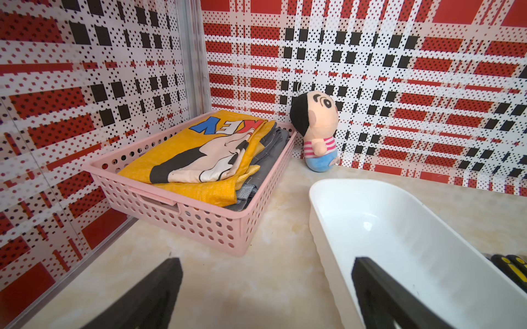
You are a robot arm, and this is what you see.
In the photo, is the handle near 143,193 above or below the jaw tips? above
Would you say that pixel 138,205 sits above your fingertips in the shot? yes
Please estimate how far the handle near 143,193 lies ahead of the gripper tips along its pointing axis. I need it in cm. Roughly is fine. 13 cm
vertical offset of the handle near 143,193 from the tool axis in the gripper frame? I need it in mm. 50 mm down
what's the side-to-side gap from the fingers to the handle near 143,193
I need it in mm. 155 mm left
